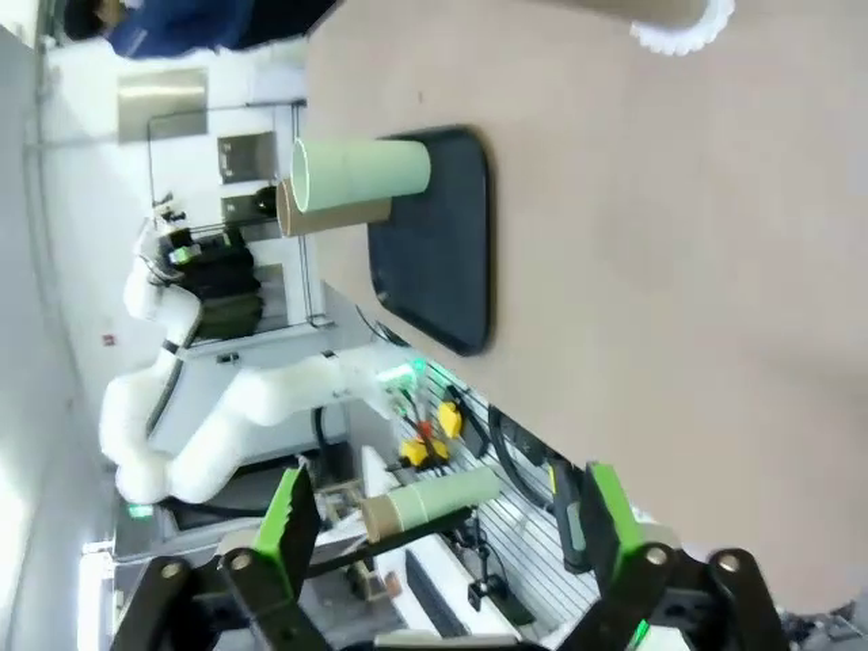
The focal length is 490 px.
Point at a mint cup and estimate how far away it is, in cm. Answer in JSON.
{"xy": [335, 172], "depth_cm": 51.6}
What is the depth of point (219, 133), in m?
3.527
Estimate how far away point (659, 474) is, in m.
0.354
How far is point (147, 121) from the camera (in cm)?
303.6
